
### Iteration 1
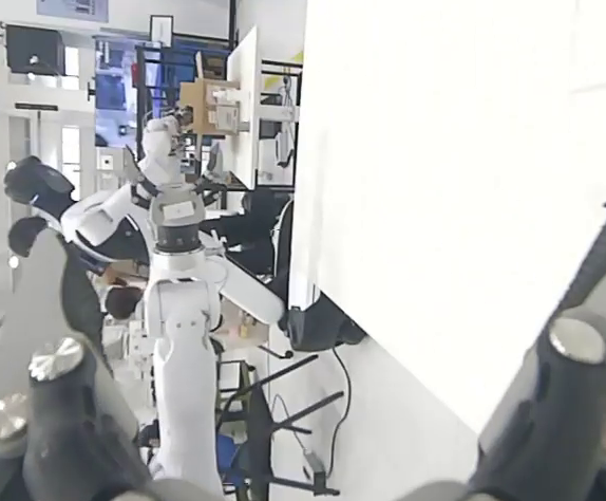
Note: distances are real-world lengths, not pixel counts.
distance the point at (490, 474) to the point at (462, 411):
317 mm.
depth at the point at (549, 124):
269 mm.
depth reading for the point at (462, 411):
358 mm.
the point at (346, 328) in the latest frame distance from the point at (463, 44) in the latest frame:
1784 mm.

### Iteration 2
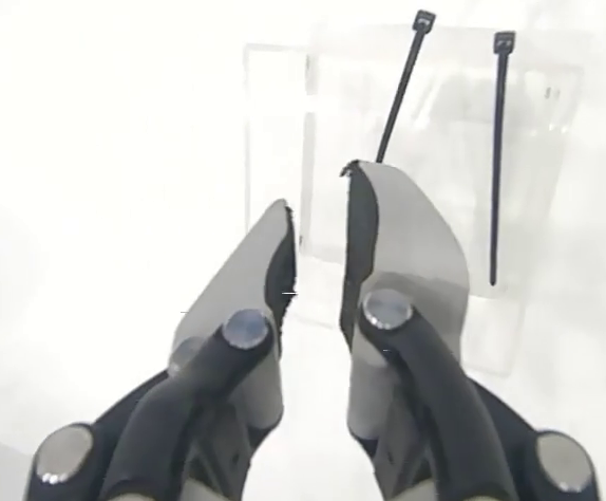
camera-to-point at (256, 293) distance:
96 mm.
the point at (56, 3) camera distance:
205 mm.
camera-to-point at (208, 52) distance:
186 mm.

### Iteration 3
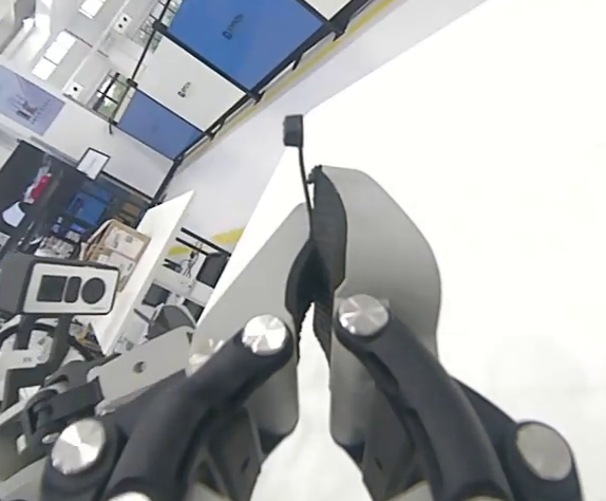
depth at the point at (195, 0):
3336 mm.

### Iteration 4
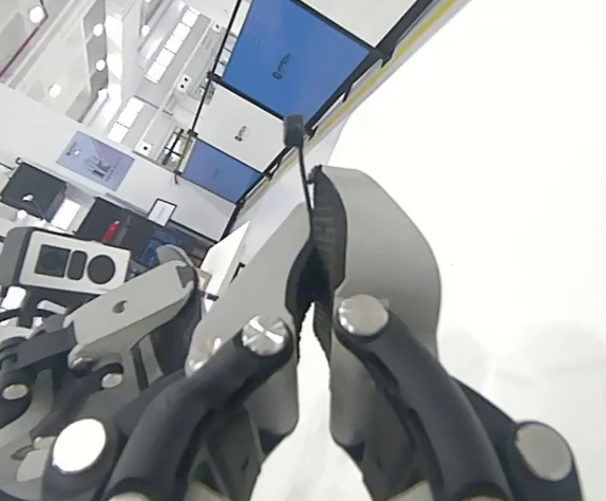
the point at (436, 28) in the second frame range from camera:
149 mm.

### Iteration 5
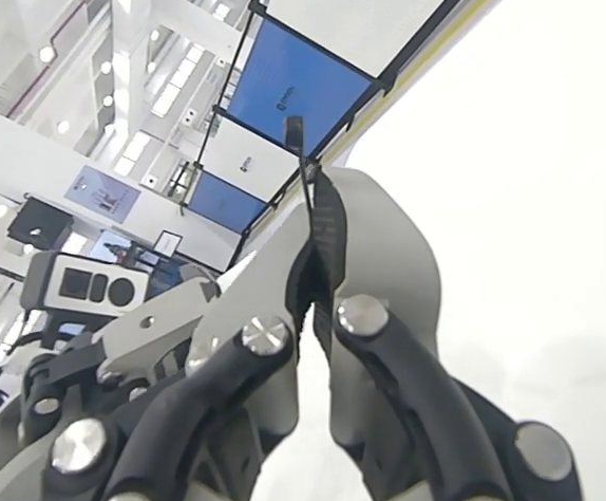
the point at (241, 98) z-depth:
3817 mm.
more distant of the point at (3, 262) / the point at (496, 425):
The point at (3, 262).
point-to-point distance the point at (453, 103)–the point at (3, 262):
6465 mm.

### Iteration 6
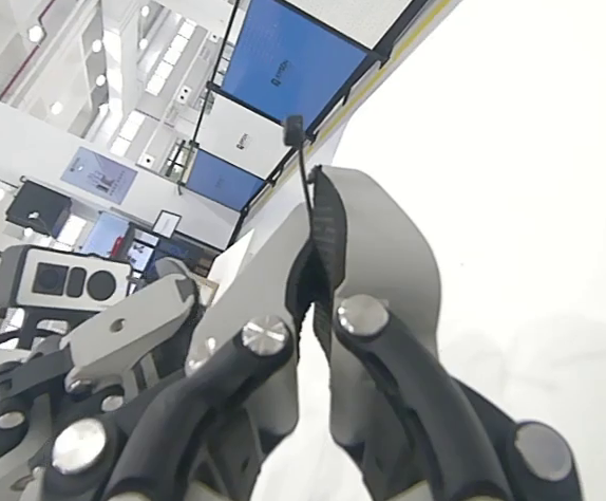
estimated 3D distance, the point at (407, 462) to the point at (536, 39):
305 mm.
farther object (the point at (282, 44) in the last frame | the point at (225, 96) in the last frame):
The point at (225, 96) in the last frame.
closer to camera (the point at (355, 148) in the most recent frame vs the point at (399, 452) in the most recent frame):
The point at (399, 452) in the most recent frame.
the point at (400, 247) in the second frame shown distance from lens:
100 mm.
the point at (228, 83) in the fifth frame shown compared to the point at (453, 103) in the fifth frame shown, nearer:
The point at (453, 103) in the fifth frame shown.
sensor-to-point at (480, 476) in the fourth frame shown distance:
64 mm.
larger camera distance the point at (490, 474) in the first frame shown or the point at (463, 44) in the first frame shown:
The point at (463, 44) in the first frame shown.
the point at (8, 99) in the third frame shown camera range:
4176 mm.
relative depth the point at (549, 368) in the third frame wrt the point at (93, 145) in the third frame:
-4344 mm.
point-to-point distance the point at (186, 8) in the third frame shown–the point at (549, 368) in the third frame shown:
3854 mm.
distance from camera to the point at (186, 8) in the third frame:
3442 mm.
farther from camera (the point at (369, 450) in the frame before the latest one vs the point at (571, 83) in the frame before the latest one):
The point at (571, 83) in the frame before the latest one.
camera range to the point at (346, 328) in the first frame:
2065 mm.
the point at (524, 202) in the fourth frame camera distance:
244 mm.
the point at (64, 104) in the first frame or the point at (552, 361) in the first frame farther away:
The point at (64, 104) in the first frame.
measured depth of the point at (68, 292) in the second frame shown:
287 mm.
